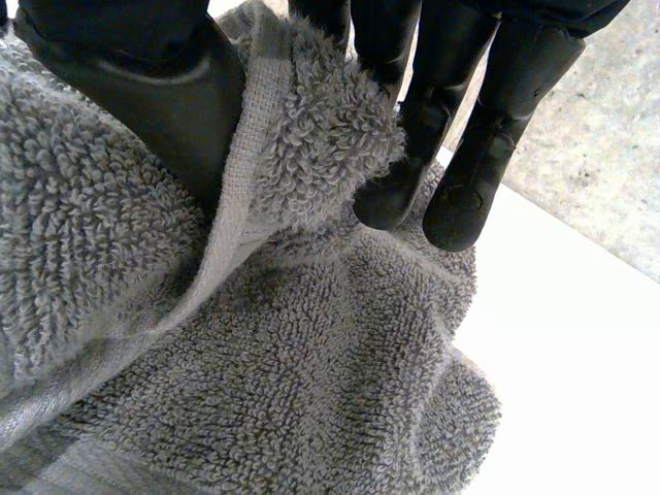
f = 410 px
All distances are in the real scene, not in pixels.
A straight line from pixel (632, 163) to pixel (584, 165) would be 59 mm long.
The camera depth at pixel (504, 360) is 379 mm.
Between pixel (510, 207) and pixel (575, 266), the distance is 122 mm.
